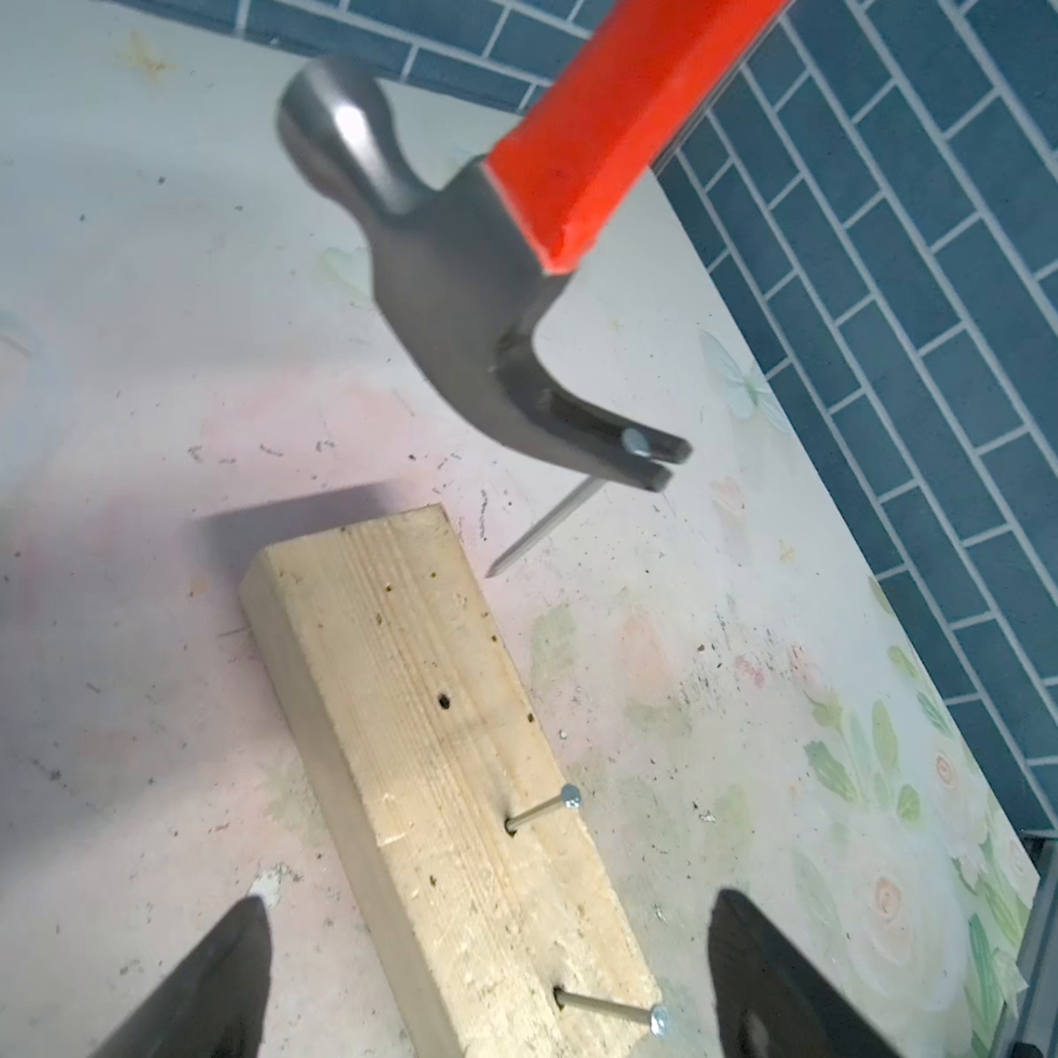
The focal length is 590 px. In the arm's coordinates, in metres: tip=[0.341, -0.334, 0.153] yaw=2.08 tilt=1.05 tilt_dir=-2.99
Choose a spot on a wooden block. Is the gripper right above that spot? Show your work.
Wooden block: at (493, 912)
Spot straight below the gripper: (275, 903)
Gap right in the picture ≈ 0.063 m
Gap up in the picture ≈ -0.004 m
Picture right, in the arm's axes = (cos(yaw), sin(yaw)) = (cos(2.08), sin(2.08)) = (-0.487, 0.873)
Picture up, in the arm's axes = (-sin(yaw), cos(yaw)) = (-0.873, -0.487)
Move = gap right · picture right + gap up · picture up = 0.063 · (-0.487, 0.873) + (-0.004) · (-0.873, -0.487) = (-0.027, 0.057) m
New position = tip + move = (0.341, -0.334) + (-0.027, 0.057) = (0.314, -0.277) m
Distance to move = √((-0.027)² + 0.057²) = 0.063 m
Lined up (within 0.02 m)? 0.063 ≥ 0.02, so no
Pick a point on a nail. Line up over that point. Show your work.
Nail: at (610, 1008)
Spot straight below the gripper: (275, 903)
Gap right in the picture ≈ 0.106 m
Gap up in the picture ≈ -0.031 m
Picture right, in the arm's axes = (cos(yaw), sin(yaw)) = (cos(2.08), sin(2.08)) = (-0.487, 0.873)
Picture up, in the arm's axes = (-sin(yaw), cos(yaw)) = (-0.873, -0.487)
Move = gap right · picture right + gap up · picture up = 0.106 · (-0.487, 0.873) + (-0.031) · (-0.873, -0.487) = (-0.025, 0.108) m
New position = tip + move = (0.341, -0.334) + (-0.025, 0.108) = (0.316, -0.226) m
Distance to move = √((-0.025)² + 0.108²) = 0.111 m
Lined up to begin with (within 0.02 m)? 0.111 ≥ 0.02, so no
